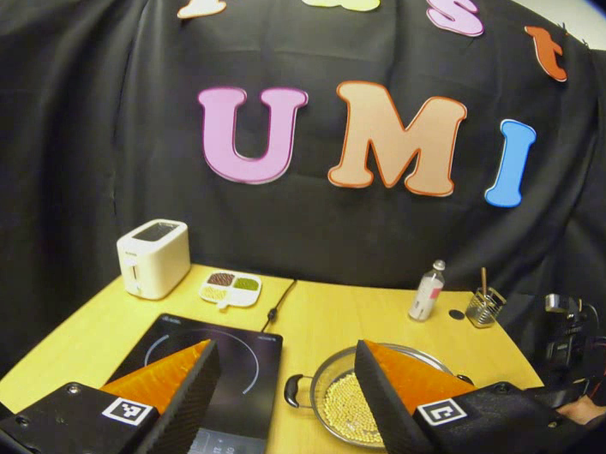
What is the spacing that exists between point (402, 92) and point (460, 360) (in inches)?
28.82

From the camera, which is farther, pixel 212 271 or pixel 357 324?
pixel 212 271

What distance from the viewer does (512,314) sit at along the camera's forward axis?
2.065ft

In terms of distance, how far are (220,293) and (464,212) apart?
27.87 inches

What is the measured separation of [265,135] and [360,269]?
19.59 inches

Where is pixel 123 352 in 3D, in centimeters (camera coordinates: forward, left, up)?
(40.3, 34.9, -28.6)

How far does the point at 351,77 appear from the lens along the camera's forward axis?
0.569 metres

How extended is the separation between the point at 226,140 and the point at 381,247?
1.755 ft

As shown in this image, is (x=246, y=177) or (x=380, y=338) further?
(x=246, y=177)

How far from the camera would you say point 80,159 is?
56.9cm

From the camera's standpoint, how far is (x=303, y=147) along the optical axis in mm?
652

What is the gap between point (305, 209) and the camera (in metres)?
0.715

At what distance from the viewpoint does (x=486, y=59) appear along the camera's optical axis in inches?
19.00

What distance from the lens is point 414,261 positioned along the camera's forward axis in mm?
754

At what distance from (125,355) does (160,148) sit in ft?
2.035

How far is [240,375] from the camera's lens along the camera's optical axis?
0.382 meters

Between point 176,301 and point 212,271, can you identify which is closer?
point 176,301

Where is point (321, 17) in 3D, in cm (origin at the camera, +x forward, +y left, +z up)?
(51.2, -5.7, 61.7)

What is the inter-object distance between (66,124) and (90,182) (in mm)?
219

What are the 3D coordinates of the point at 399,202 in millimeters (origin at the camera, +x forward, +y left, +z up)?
(685, -252, 72)

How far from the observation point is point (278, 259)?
0.788m
